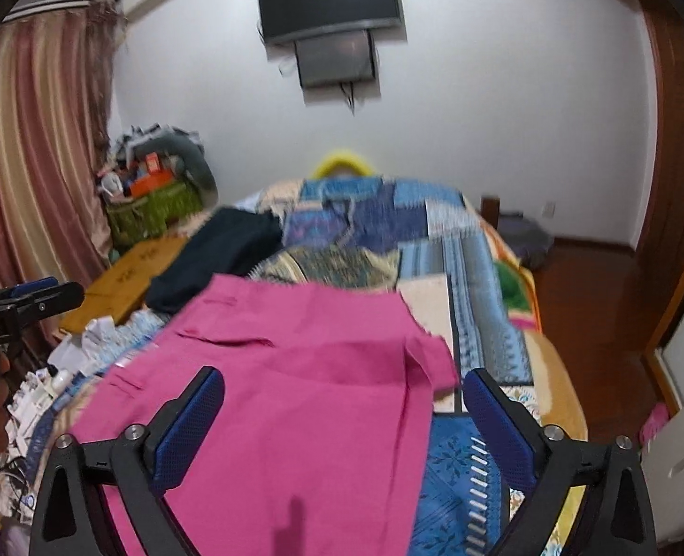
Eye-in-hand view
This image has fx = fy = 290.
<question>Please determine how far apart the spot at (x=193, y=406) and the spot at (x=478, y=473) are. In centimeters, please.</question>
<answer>20.8 centimeters.</answer>
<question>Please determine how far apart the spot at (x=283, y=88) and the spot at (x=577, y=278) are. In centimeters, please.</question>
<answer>199.9 centimeters.</answer>
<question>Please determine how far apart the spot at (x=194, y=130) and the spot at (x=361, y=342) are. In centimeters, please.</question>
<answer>193.6 centimeters.</answer>
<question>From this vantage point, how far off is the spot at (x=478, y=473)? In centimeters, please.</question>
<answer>16.8 centimeters.</answer>
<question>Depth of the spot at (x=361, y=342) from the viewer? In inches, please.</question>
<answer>10.5 inches.</answer>
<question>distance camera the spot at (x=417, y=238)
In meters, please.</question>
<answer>0.629 meters.</answer>
